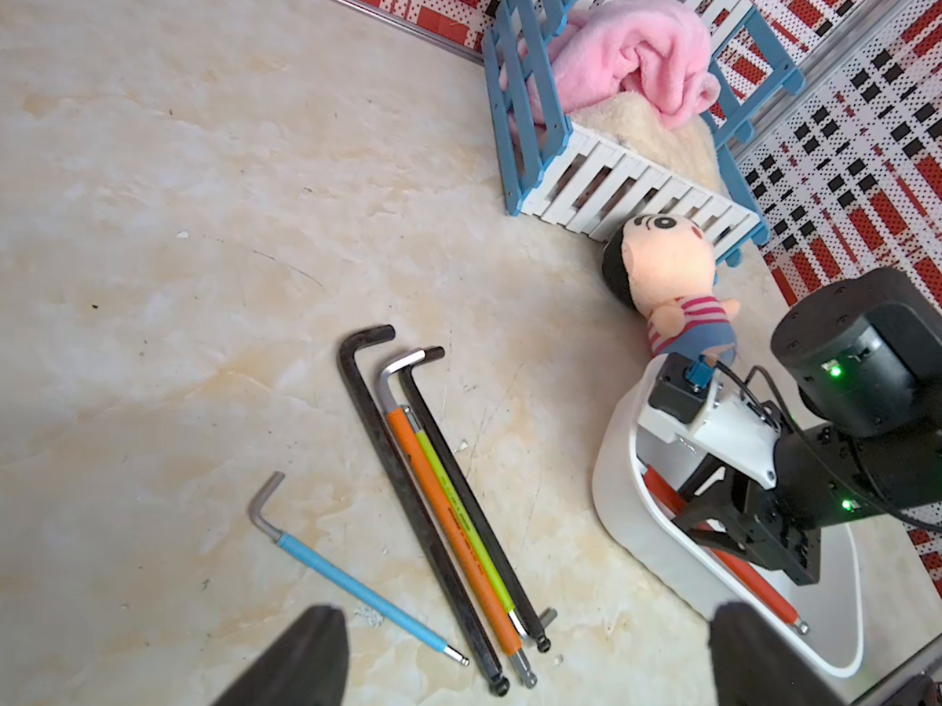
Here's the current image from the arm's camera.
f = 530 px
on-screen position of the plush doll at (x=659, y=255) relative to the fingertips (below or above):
above
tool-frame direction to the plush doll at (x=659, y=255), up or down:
down
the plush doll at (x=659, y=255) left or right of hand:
right
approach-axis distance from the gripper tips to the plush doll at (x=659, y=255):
0.419 metres
